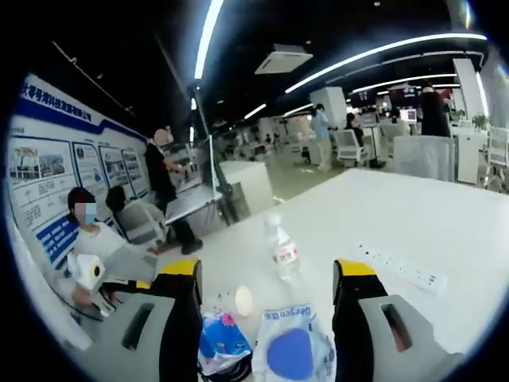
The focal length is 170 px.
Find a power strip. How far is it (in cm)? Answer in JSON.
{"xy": [380, 259], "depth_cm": 31.1}
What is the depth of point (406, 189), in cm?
54.5
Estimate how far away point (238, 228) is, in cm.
68.7
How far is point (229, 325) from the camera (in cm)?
24.8
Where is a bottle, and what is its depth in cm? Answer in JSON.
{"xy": [281, 247], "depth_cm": 32.7}
